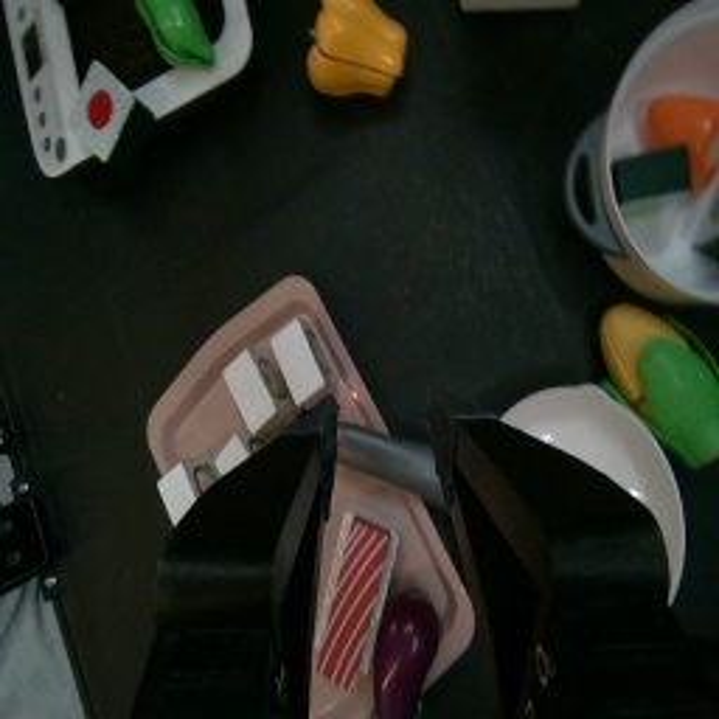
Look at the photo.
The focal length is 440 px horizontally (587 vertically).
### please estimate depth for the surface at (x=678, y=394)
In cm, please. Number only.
23.4

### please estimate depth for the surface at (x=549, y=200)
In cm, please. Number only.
28.4

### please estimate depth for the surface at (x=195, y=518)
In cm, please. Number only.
8.0

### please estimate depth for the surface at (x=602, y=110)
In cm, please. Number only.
28.1

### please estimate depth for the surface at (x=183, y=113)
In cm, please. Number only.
30.5

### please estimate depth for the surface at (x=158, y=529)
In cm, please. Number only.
32.2

